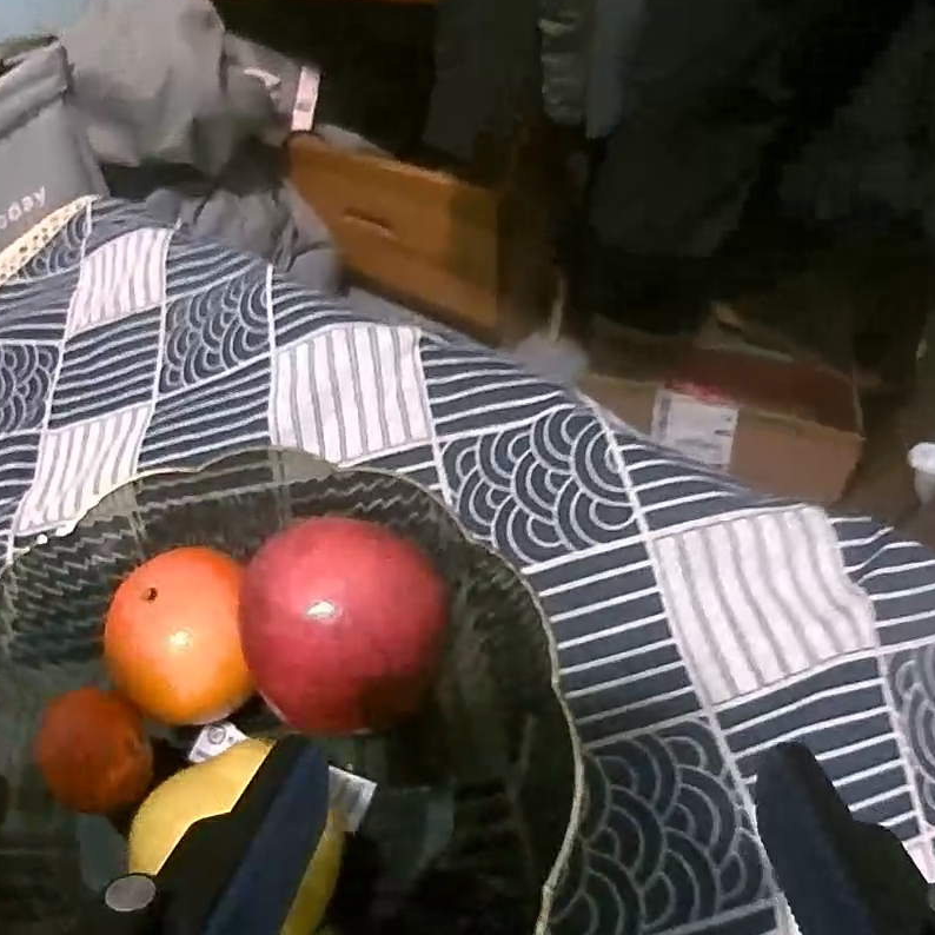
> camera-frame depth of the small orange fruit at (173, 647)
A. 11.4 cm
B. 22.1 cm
B.
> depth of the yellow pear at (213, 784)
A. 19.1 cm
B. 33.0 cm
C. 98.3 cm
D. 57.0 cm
A.
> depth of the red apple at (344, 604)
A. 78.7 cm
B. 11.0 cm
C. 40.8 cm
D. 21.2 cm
D.
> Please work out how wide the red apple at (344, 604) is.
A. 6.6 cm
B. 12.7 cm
A.
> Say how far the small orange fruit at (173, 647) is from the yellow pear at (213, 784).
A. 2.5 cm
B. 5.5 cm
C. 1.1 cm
B.
